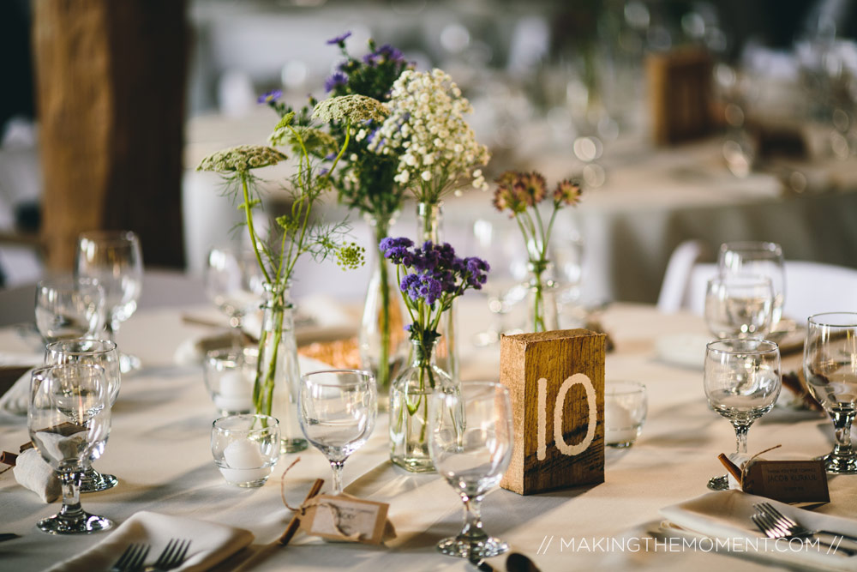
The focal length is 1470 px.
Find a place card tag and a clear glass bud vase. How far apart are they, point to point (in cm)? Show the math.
Place card tag: pixel (347, 520), depth ≈ 127.3 cm
Clear glass bud vase: pixel (383, 320), depth ≈ 163.5 cm
Gap across the image ≈ 16.6 cm
Depth gap = 163.5 - 127.3 = 36.2 cm
Total distance = √(gap across the image² + depth gap²) = √(16.6² + 36.2²) = 39.8 cm
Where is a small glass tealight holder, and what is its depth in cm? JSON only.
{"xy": [246, 448], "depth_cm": 139.6}
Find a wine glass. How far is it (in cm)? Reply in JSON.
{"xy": [471, 457], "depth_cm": 124.1}
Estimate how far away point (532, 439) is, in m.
1.357
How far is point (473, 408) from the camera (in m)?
1.243
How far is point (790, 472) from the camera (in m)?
1.337
